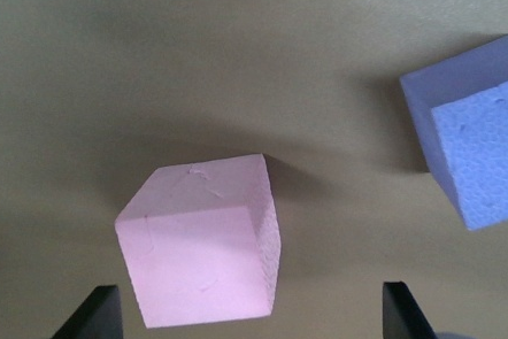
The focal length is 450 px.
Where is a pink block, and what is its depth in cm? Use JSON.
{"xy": [199, 231], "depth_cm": 19.5}
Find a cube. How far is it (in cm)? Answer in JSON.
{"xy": [507, 120], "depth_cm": 17.2}
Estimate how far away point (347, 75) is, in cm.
23.1
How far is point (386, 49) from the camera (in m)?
0.226
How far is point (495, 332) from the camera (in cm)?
27.6
